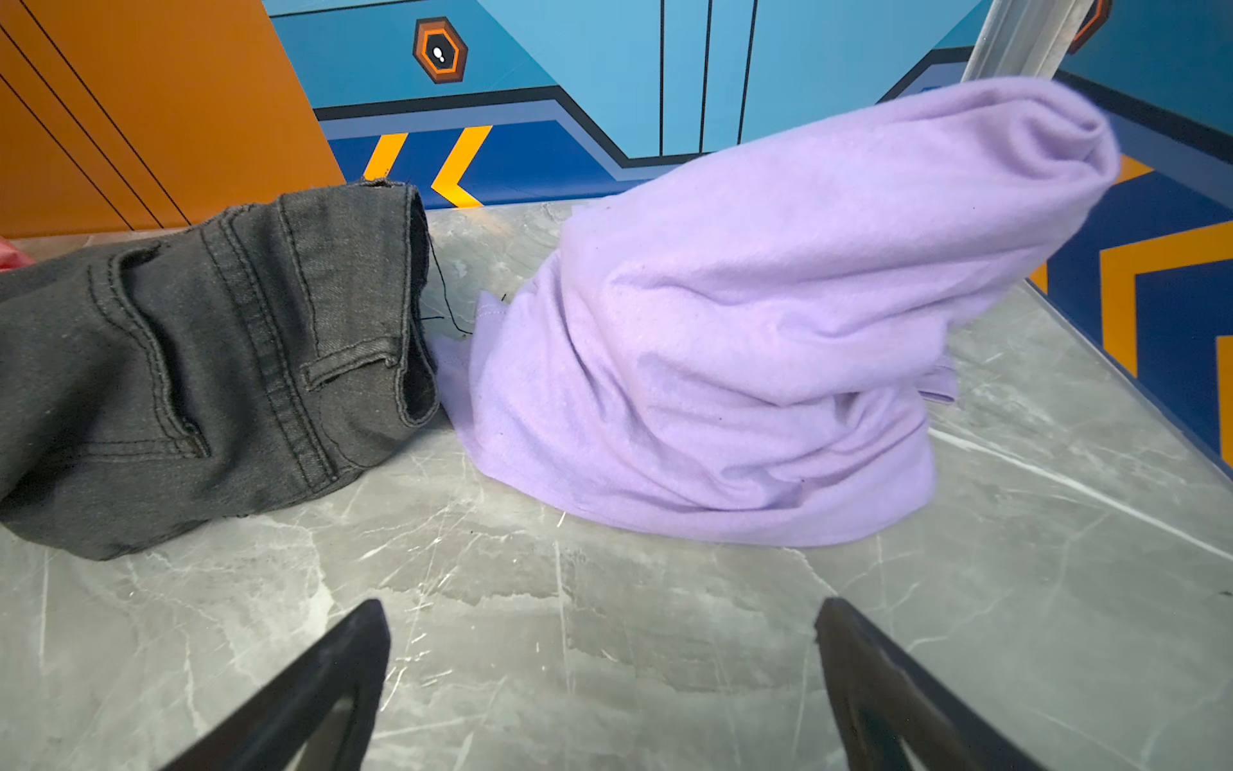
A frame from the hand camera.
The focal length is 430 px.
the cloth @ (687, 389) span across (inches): 6.5
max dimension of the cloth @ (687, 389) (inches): 10.0
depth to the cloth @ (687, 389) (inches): 7.1
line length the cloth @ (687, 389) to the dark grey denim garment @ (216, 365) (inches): 7.7
